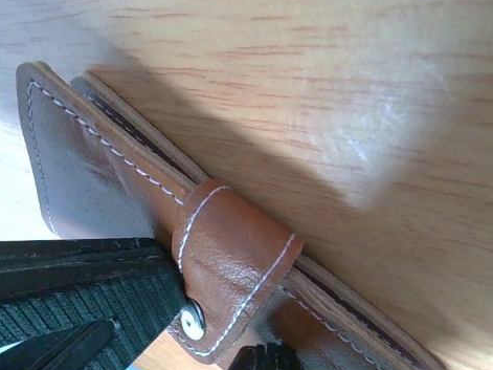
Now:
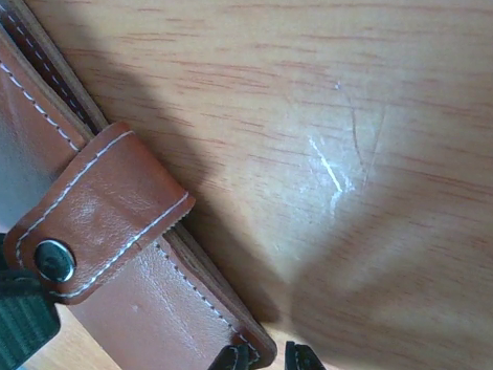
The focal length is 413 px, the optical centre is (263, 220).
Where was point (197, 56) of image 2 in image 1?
[333, 70]
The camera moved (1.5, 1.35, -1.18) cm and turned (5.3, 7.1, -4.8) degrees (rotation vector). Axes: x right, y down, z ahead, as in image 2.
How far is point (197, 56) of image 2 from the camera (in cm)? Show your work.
Match in image 1: (333, 70)
Lens distortion: small
Corrected for the turn = (333, 70) rotated by (-5.3, -7.1, 4.8) degrees = (290, 118)
Parallax in x = 290 - 197 = 93 px
Pixels from centre = 290 - 263 = 27 px
Depth = (focal length × move right - pixels from centre × move ahead) / parallax = (413 × 1.5 - 27 × (-1.18)) / 93 = (619.5 - (-31.86)) / 93 = 651.36 / 93 = 7.0 cm
